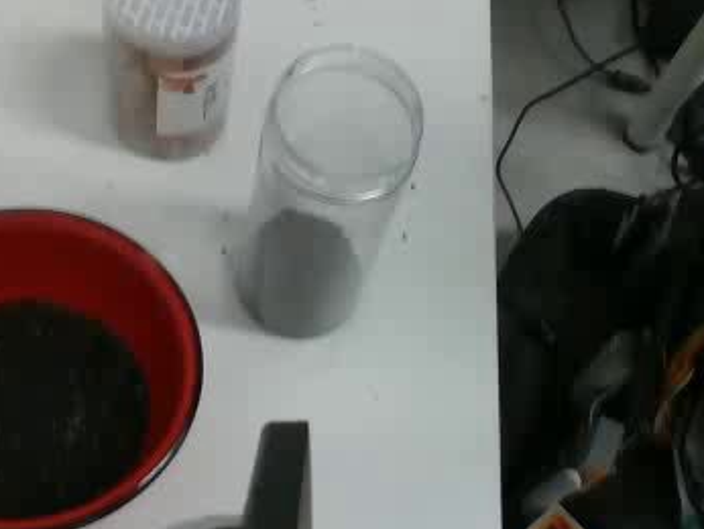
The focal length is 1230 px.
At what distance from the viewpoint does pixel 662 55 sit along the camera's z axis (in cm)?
140.5

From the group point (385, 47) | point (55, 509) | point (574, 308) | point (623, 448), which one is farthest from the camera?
point (574, 308)

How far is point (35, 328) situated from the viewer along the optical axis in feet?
1.965

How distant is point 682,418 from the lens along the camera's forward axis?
0.959 m

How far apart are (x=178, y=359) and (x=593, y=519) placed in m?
0.515

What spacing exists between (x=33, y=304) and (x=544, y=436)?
558 millimetres

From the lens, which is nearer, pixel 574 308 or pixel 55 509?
pixel 55 509

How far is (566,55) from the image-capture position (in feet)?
4.649

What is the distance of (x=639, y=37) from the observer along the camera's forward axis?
1.431m

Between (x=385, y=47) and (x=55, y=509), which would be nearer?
(x=55, y=509)

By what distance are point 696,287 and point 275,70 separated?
0.427 metres

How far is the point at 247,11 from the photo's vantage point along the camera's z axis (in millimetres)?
715

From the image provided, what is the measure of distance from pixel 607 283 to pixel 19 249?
642mm

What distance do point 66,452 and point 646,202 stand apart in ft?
2.274

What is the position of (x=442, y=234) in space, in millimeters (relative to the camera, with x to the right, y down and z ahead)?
(50, -16, 677)

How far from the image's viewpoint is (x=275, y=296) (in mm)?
600

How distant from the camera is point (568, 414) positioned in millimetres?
1056

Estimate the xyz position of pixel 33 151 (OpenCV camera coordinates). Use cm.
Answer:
(-16.8, -5.9, 65.9)

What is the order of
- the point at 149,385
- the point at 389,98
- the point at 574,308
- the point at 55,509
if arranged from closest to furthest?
the point at 389,98 < the point at 55,509 < the point at 149,385 < the point at 574,308

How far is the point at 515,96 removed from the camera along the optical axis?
1386 mm

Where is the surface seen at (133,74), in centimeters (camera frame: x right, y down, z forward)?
(-10.5, -9.1, 59.9)

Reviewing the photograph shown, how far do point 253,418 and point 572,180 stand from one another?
80.2 centimetres
